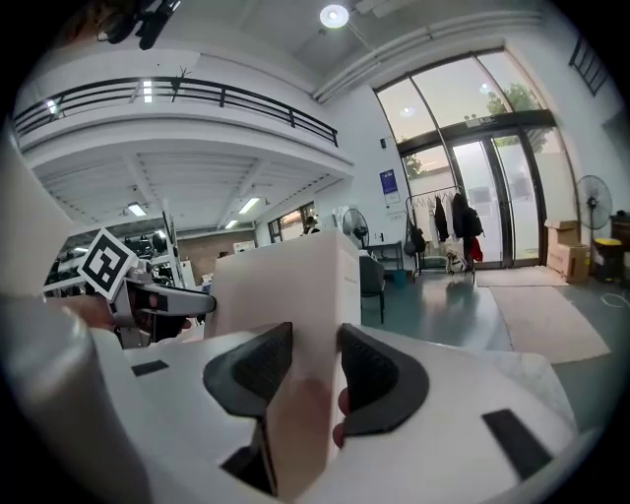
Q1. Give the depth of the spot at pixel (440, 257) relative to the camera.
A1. I'd estimate 227 centimeters.

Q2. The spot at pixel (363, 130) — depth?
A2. Depth: 268 centimeters.

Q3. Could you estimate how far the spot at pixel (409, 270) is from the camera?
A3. The depth is 259 centimeters.

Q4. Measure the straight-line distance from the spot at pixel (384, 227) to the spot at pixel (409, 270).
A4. I'd say 97 centimeters.

